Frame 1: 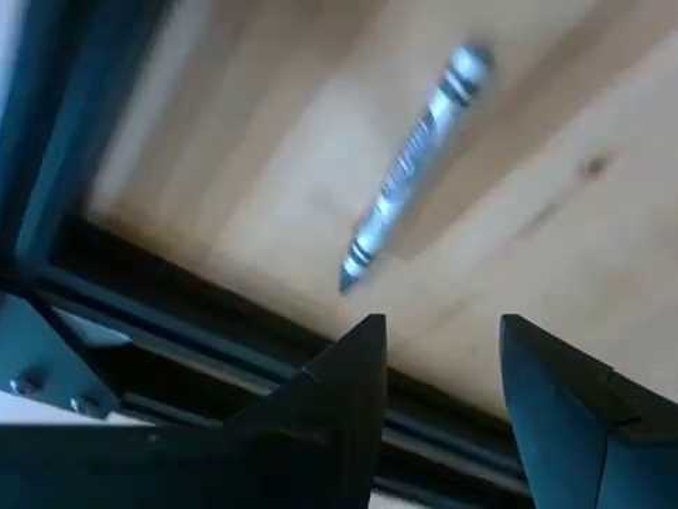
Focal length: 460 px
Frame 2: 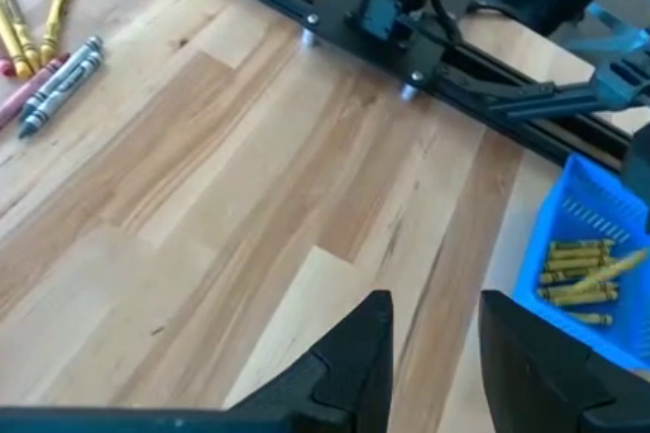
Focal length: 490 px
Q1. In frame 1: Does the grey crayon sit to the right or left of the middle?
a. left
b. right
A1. b

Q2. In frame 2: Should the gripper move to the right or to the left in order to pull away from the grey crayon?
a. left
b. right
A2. b

